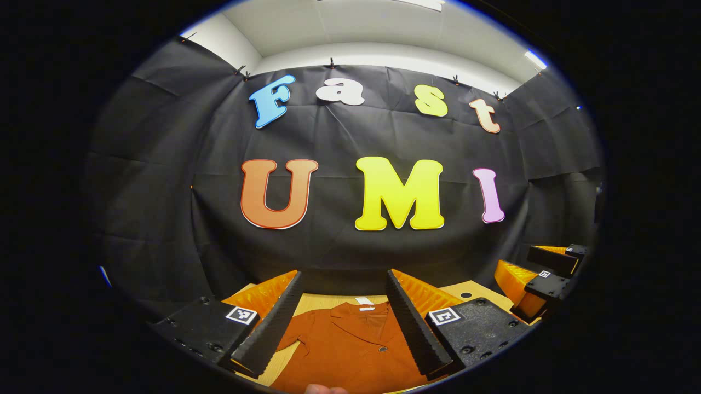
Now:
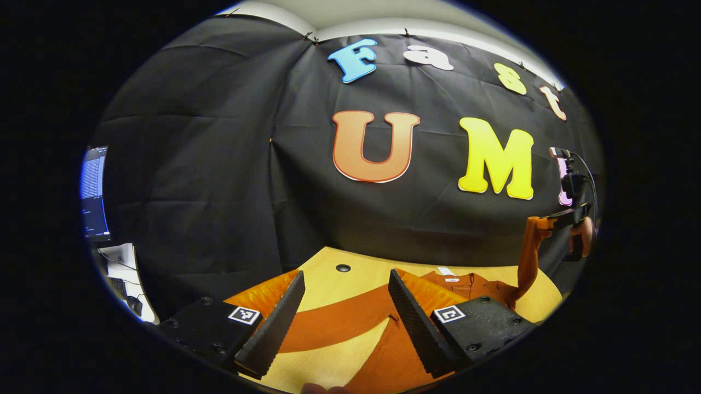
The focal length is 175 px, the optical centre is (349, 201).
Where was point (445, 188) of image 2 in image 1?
[343, 230]
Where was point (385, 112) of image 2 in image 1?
[287, 159]
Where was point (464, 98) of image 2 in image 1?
[366, 135]
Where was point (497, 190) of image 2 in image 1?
[398, 225]
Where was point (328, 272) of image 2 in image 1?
hidden
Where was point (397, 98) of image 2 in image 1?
[300, 143]
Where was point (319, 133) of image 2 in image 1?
[230, 182]
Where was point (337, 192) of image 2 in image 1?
[246, 237]
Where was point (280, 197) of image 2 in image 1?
[203, 240]
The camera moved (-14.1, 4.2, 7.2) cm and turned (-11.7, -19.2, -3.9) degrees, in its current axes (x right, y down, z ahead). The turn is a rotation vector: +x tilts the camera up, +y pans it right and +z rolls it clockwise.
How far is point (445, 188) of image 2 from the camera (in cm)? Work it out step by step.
In image 1: (343, 230)
Lens distortion: too large to triangulate
Depth by eye ≈ 50.5 cm
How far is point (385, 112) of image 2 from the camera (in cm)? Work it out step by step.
In image 1: (287, 159)
Lens distortion: too large to triangulate
Depth by eye ≈ 54.5 cm
